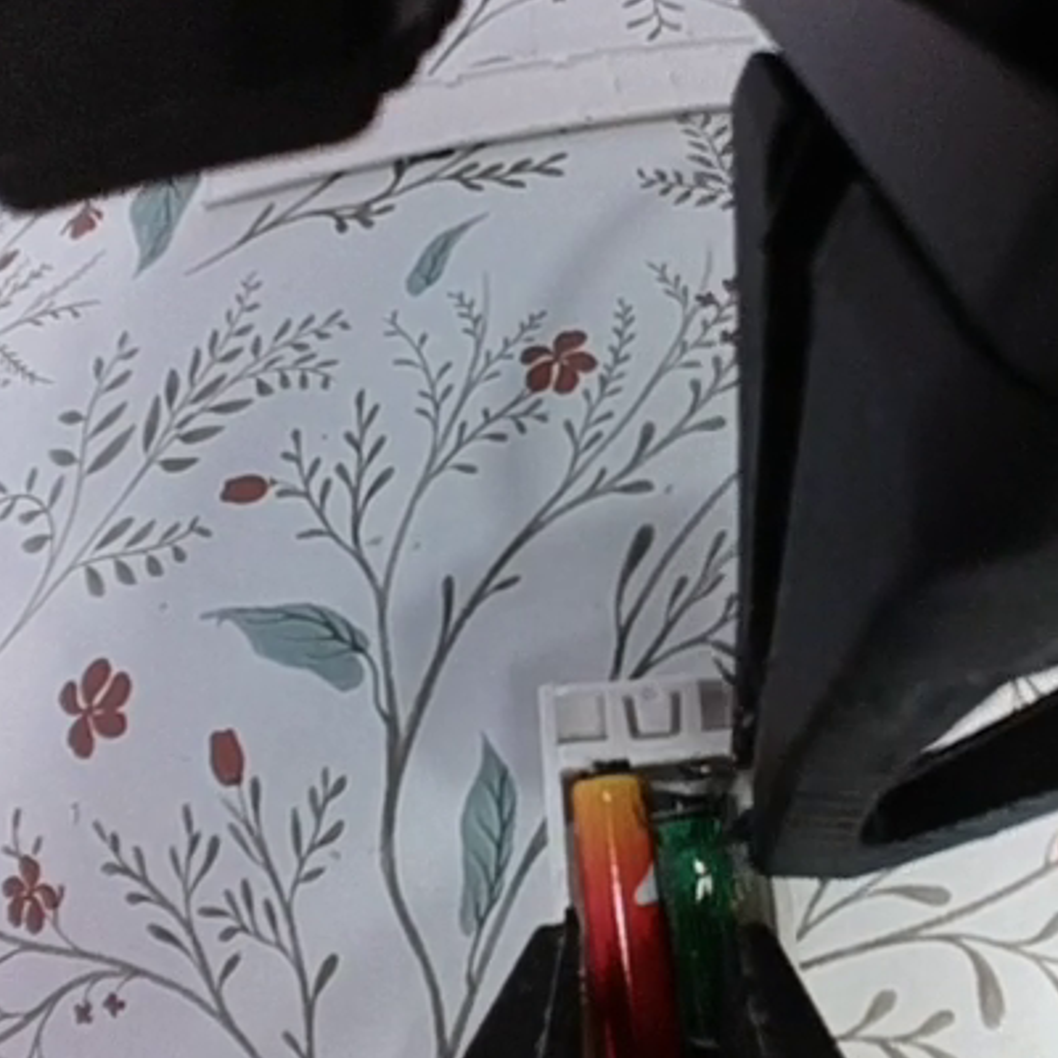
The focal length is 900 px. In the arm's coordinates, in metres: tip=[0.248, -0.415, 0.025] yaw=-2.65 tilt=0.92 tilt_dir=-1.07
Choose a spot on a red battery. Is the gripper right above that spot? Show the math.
Red battery: pixel (625, 937)
Spot straight below the gripper: (654, 959)
Error right in the image ≈ -0.004 m
Error up in the image ≈ 0.003 m
Image right, in the arm's axes = (cos(yaw), sin(yaw)) = (cos(-2.65), sin(-2.65)) = (-0.882, -0.472)
Image up, in the arm's axes = (-sin(yaw), cos(yaw)) = (0.472, -0.882)
Move = error right · image right + error up · image up = -0.004 · (-0.882, -0.472) + 0.003 · (0.472, -0.882) = (0.005, -0.001) m
Target = tip + move = (0.248, -0.415) + (0.005, -0.001) = (0.253, -0.416) m
Length of the move = √(0.005² + (-0.001)²) = 0.005 m
Lined up (within 0.02 m)? 0.005 < 0.02, so yes
